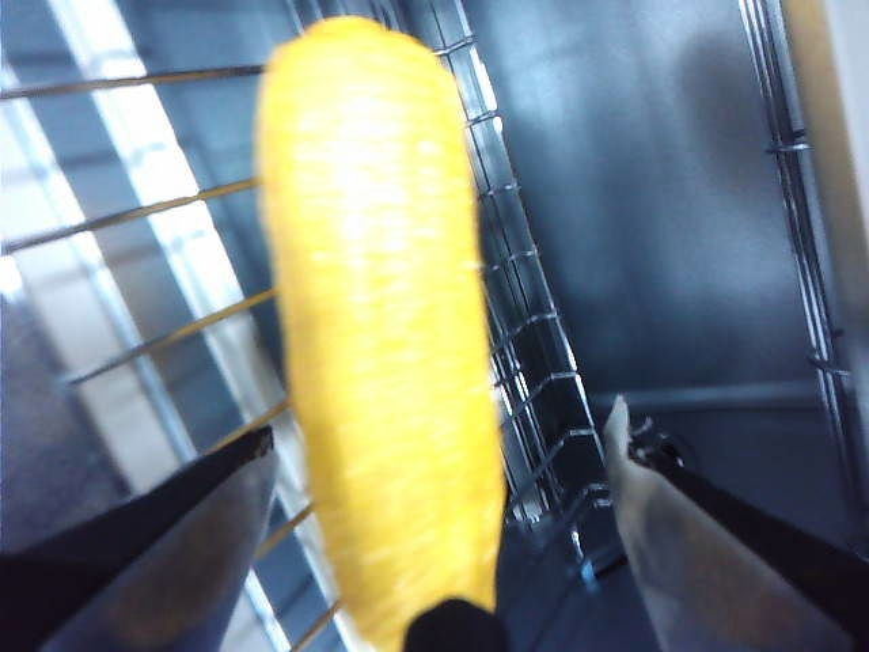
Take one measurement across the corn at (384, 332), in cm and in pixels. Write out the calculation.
True span ≈ 4.1 cm
Edges: (285, 343), (487, 321)
Span in the image = sqrt((487 - 285)^2 + (343 - 321)^2) = 203 px
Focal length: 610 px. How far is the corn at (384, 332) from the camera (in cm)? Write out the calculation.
Depth = focal length * true span / span in the image = 610 * 4.1 / 203 = 12.3 cm
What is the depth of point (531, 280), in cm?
28.8
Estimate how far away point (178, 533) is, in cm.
8.9
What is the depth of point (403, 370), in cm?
11.8
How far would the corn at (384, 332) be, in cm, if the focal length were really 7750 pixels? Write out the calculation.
Depth = focal length * true span / span in the image = 7750 * 4.1 / 203 = 156.5 cm
